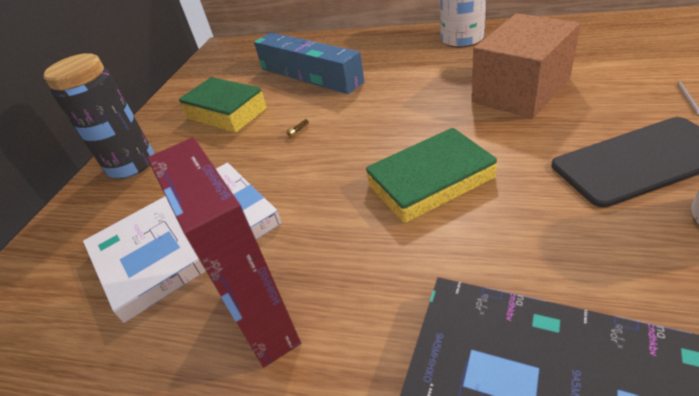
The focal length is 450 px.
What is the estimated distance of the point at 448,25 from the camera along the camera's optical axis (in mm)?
676

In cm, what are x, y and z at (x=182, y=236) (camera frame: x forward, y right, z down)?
(44.9, -16.7, 3.8)

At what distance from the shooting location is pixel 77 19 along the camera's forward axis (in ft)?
2.100

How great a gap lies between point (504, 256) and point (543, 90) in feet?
0.773

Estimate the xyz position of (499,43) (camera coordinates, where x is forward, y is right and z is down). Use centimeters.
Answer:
(52.5, 17.5, -18.0)

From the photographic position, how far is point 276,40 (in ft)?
2.292

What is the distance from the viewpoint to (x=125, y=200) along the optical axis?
0.539 m

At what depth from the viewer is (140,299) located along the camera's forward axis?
404mm

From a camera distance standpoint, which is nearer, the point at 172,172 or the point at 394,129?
the point at 172,172

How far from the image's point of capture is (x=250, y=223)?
44.7cm

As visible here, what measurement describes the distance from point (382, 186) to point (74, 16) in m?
0.523

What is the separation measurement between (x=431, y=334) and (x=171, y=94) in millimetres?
595

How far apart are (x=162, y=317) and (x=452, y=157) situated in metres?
0.316

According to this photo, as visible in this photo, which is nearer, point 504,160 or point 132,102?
point 504,160

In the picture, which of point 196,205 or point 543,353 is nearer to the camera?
point 196,205

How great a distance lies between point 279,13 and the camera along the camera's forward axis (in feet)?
2.799

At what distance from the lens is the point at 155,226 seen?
1.529ft
